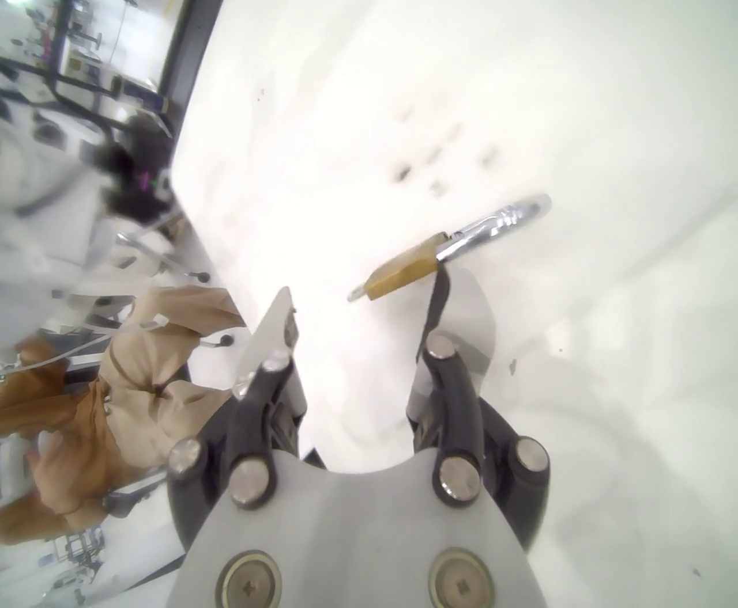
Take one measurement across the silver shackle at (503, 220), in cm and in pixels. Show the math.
True size ≈ 5.6 cm
Edges: (436, 254), (550, 198)
Size in the image = √((550 − 436)² + (254 − 198)²) = 127 px
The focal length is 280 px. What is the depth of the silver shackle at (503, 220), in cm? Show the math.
Depth = focal length × true size / size in the image = 280 × 5.6 / 127 = 12.3 cm
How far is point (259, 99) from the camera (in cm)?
25.7
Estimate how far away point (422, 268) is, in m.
0.134
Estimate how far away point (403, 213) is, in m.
0.165
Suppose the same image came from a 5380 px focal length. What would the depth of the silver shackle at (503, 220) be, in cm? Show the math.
Depth = focal length × true size / size in the image = 5380 × 5.6 / 127 = 237.2 cm
